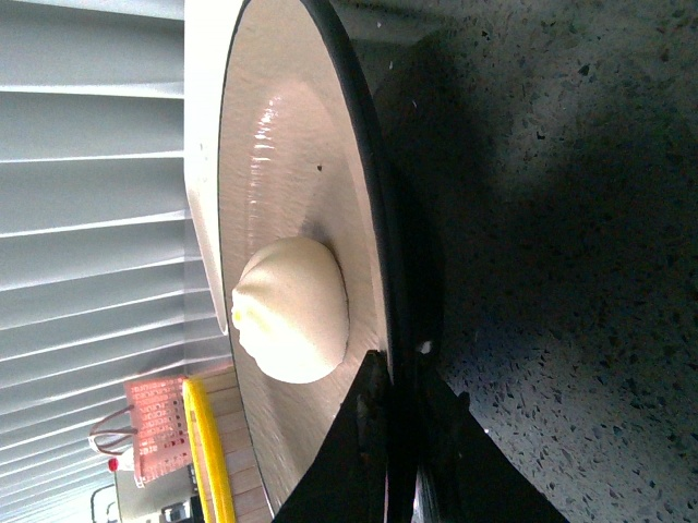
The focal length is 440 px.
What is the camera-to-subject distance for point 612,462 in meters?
0.106

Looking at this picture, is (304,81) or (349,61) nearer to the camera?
(349,61)

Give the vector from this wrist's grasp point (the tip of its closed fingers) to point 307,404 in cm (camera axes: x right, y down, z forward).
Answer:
(-2.8, 4.3, 10.5)

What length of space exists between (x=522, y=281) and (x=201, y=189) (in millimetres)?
533

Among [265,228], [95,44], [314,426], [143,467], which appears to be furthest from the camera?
[143,467]

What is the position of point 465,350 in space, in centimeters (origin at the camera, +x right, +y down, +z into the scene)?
(4.0, 2.9, 14.8)

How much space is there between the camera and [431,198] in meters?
0.151

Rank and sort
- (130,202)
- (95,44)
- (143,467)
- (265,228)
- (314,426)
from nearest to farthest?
(314,426), (265,228), (95,44), (130,202), (143,467)

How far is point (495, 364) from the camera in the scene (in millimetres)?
137

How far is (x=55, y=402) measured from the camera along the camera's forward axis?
1.258 meters

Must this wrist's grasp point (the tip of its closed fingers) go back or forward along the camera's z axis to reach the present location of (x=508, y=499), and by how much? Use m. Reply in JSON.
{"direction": "back", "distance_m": 0.041}

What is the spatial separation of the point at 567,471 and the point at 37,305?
102.1cm

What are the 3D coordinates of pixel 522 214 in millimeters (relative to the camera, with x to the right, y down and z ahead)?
(47, -14, 118)

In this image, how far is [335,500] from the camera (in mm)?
58

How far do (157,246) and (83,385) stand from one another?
0.650 meters

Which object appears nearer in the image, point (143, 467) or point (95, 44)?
point (95, 44)

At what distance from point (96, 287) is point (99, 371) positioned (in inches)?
17.02

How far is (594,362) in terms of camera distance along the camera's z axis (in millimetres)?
106

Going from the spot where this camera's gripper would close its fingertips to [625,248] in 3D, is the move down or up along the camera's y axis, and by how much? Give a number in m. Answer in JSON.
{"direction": "up", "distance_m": 0.026}

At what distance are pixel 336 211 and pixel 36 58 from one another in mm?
541

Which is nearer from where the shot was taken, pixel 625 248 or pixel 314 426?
pixel 625 248

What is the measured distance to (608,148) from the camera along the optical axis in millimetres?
95

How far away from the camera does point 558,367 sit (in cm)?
11.6

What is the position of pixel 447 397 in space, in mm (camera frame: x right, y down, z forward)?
(18, 24, 80)

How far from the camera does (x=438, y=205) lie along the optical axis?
0.148 m

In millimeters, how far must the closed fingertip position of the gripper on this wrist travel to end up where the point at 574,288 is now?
52

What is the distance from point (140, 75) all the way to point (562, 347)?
607mm
